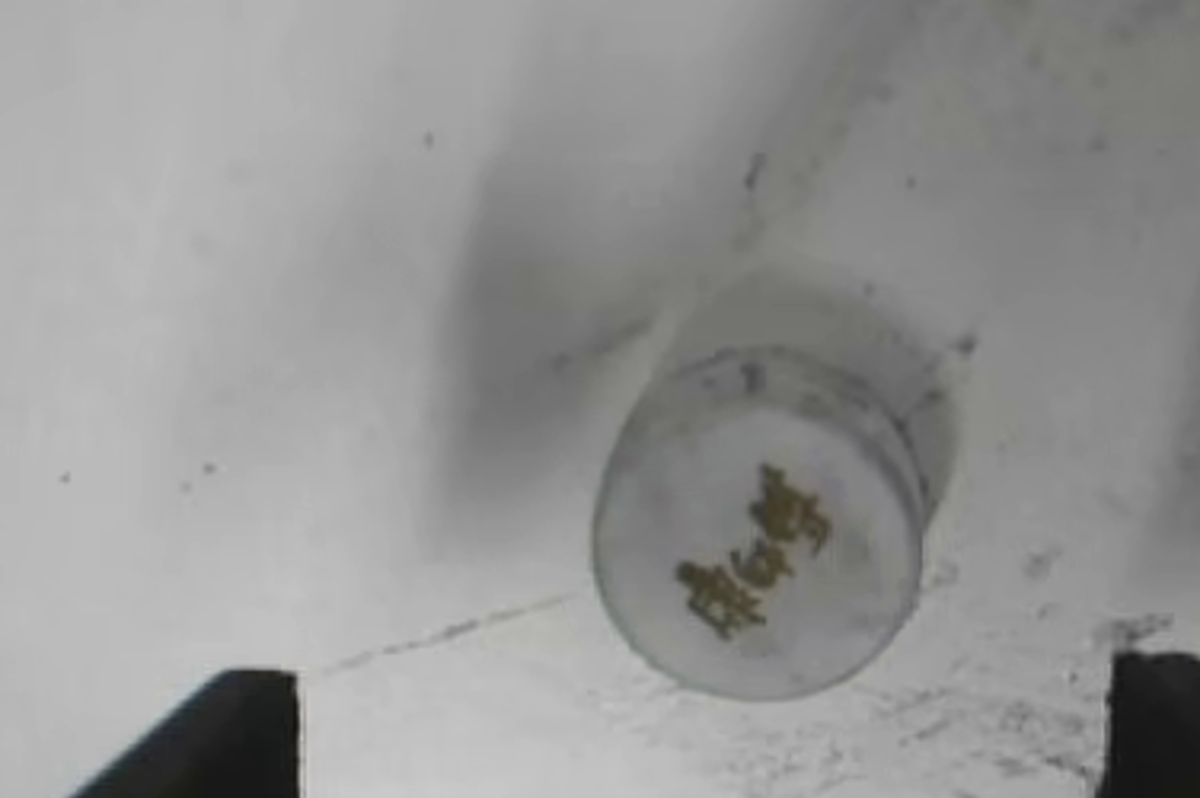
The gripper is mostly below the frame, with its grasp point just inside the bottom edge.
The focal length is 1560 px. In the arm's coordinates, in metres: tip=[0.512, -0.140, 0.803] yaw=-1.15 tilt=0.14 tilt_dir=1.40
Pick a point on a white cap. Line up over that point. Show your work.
White cap: pixel (764, 525)
Going straight down, the gripper lands at: (732, 646)
Gap right in the picture: about 0.003 m
Gap up in the picture: about 0.012 m
Picture right, in the arm's axes = (cos(yaw), sin(yaw)) = (cos(-1.15), sin(-1.15)) = (0.408, -0.913)
Picture up, in the arm's axes = (-sin(yaw), cos(yaw)) = (0.913, 0.408)
Move = gap right * picture right + gap up * picture up = 0.003 * (0.408, -0.913) + 0.012 * (0.913, 0.408) = (0.012, 0.002) m
New position = tip + move = (0.512, -0.140) + (0.012, 0.002) = (0.524, -0.138) m
Distance to move = sqrt(0.012^2 + 0.002^2) = 0.012 m
Already lined up (within 0.02 m)? 0.012 < 0.02, so yes
